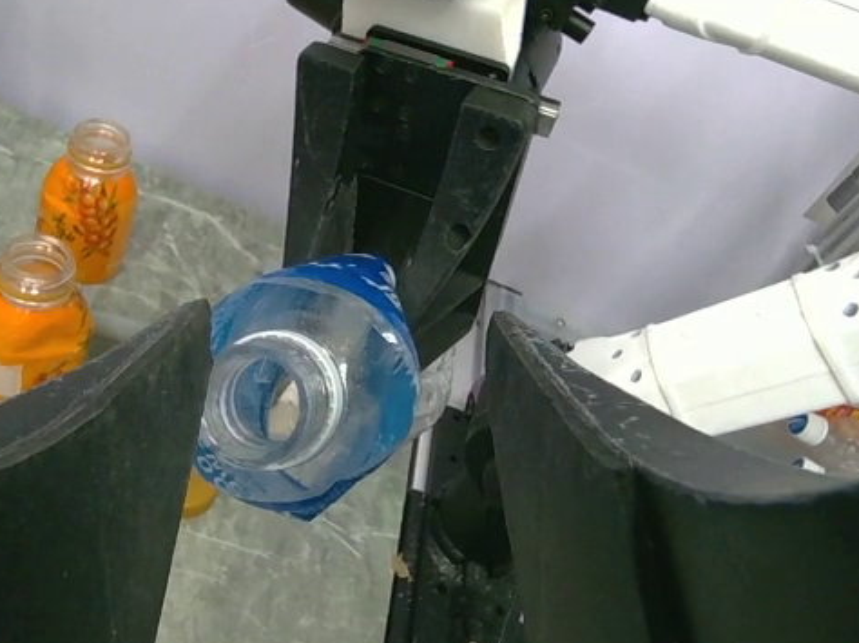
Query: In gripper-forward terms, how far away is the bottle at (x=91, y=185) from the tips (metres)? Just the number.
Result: 0.245
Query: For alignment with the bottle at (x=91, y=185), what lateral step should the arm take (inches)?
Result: 7.4 to the left
